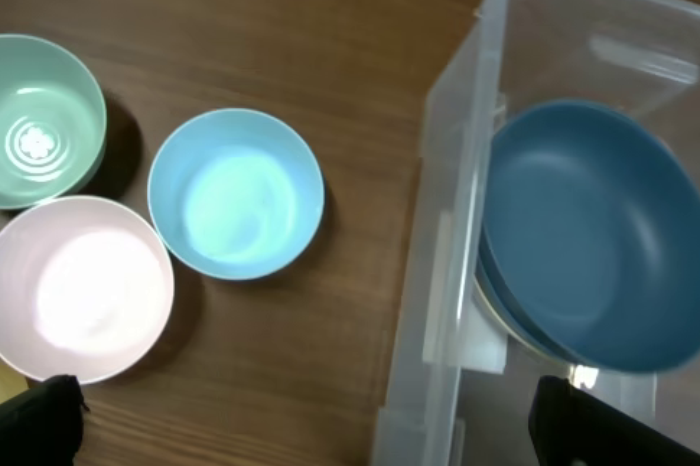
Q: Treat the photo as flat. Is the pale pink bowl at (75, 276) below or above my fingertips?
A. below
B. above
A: B
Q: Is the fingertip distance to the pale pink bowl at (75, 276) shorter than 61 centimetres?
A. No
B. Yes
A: B
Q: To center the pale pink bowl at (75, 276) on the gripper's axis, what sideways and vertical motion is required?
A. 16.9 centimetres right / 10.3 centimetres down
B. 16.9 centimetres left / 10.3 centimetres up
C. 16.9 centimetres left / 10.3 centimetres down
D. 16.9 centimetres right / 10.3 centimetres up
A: C
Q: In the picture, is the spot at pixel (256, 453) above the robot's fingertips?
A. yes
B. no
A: B
